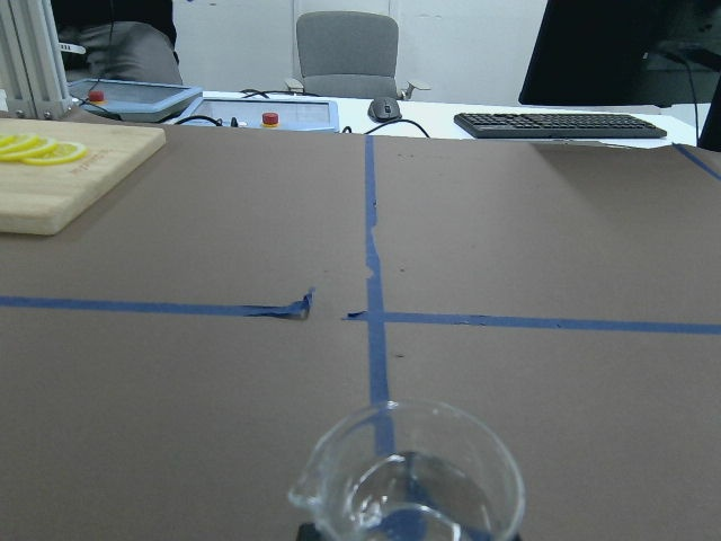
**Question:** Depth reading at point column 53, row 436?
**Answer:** Point column 53, row 436 sits about 0.23 metres away.

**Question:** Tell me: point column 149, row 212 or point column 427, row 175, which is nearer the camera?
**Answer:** Closer: point column 149, row 212

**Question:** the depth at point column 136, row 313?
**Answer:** About 0.31 metres.

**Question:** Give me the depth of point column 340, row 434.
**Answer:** Its depth is about 0.24 metres.

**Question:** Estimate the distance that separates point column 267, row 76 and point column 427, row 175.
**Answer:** Looks like 2.13 metres.

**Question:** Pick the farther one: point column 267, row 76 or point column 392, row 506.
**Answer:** Farther: point column 267, row 76

